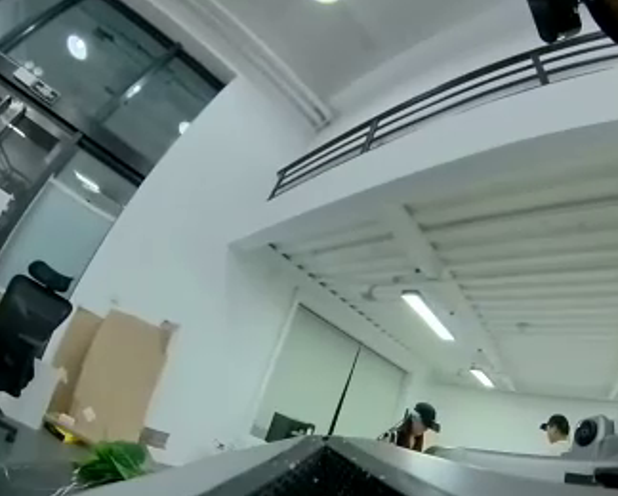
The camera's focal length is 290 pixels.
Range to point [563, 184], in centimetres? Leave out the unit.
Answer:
152.2
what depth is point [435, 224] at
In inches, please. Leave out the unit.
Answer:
91.7
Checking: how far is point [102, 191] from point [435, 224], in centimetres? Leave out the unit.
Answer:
346.4
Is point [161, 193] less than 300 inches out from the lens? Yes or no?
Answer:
Yes
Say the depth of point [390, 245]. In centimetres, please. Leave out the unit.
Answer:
287.9
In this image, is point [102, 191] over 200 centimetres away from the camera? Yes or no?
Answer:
Yes
